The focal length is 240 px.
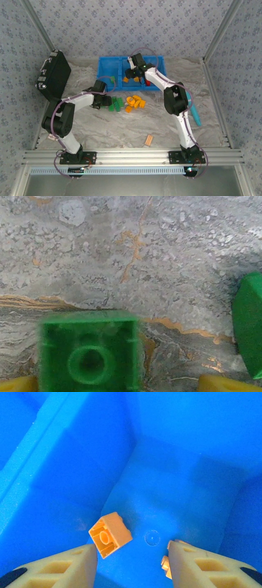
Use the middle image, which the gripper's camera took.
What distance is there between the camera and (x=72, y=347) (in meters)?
0.079

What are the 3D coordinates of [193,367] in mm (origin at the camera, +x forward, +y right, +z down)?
(107, 27, 32)

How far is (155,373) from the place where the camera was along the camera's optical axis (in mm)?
105

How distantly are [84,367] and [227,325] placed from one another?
0.065 metres

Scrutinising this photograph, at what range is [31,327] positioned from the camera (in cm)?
9.5

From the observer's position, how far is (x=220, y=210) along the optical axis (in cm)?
10.4

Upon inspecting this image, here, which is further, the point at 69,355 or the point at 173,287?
the point at 173,287

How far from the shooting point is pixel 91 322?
0.254 ft

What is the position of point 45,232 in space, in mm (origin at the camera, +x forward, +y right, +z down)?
(93, -34, -24)

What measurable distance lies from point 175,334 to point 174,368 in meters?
0.015

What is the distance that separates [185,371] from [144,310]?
0.108ft

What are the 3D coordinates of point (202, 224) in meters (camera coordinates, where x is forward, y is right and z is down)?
(0.103, 0.029, -0.029)

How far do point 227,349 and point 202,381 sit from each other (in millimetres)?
26

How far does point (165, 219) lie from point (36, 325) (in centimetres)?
6.8

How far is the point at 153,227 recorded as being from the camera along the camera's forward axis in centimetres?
10.0

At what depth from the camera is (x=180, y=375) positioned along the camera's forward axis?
10.6cm

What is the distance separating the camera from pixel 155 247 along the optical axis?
0.330ft

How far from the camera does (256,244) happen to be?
0.353 ft

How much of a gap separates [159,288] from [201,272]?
0.019 m
